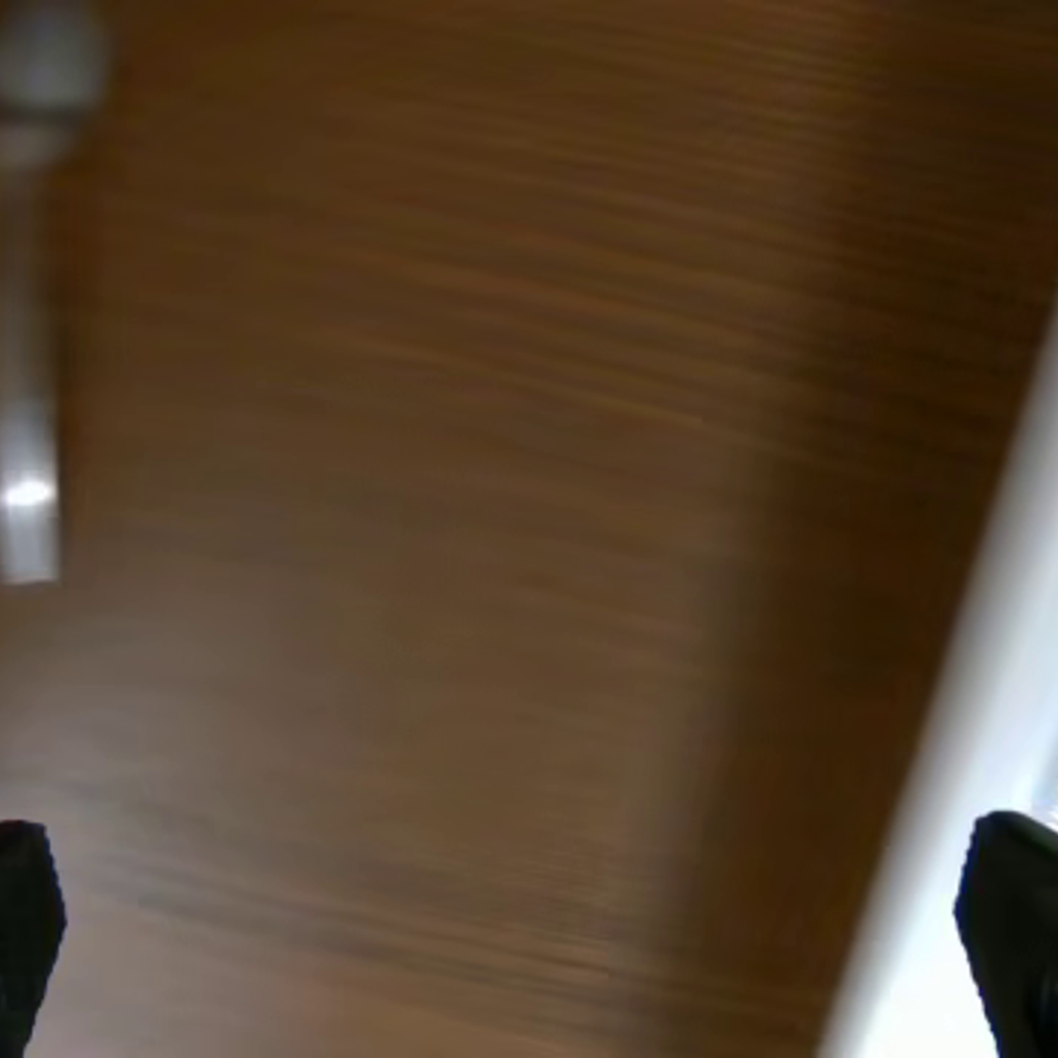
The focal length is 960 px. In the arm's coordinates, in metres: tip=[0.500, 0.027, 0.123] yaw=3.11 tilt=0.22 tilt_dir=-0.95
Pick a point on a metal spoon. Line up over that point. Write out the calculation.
Metal spoon: pixel (39, 48)
Spot straight below the gripper: (589, 521)
Error right in the picture ≈ -0.120 m
Error up in the picture ≈ 0.101 m
Picture right, in the arm's axes = (cos(yaw), sin(yaw)) = (cos(3.11), sin(3.11)) = (-1.000, 0.032)
Picture up, in the arm's axes = (-sin(yaw), cos(yaw)) = (-0.032, -1.000)
Move = error right × picture right + error up × picture up = -0.120 × (-1.000, 0.032) + 0.101 × (-0.032, -1.000) = (0.117, -0.105) m
Goal = tip + move = (0.500, 0.027) + (0.117, -0.105) = (0.617, -0.078) m
Distance to move = √(0.117² + (-0.105)²) = 0.157 m
Already lined up (within 0.02 m)? 0.157 ≥ 0.02, so no
